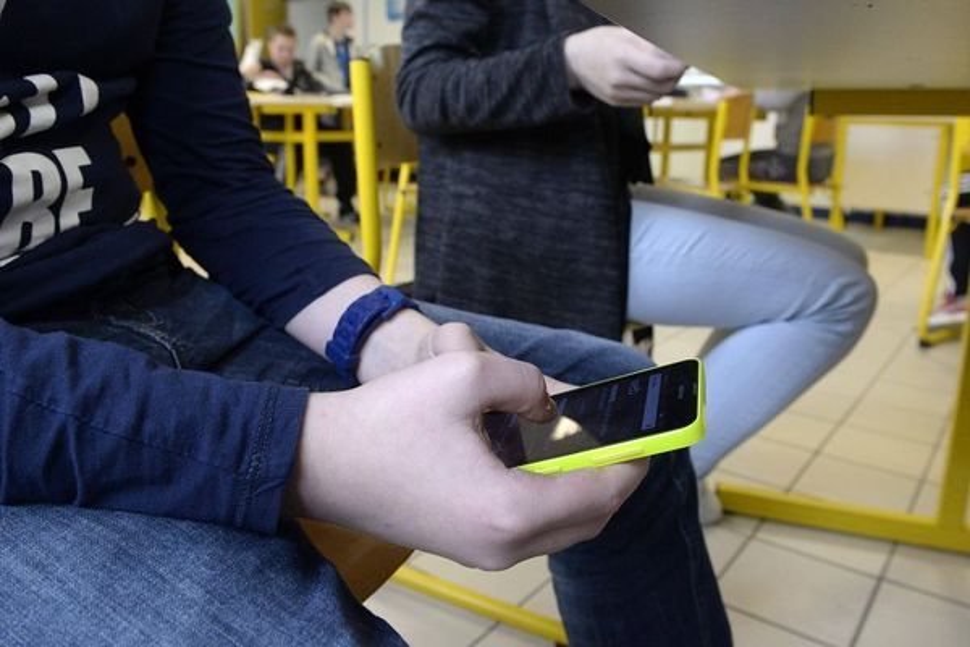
Q: For my lab report, what is the width of the blue bracelet?
A: Best guess: 2.0 centimeters.
Q: Which one's further back, the neon yellow phone case or the blue bracelet?
A: The blue bracelet is the more distant one.
Q: If you stretched a string from the smartphone at pixel (607, 422) straight to the blue bracelet at pixel (362, 329), how long would it be?
A: Somewhere around 18.9 centimeters.
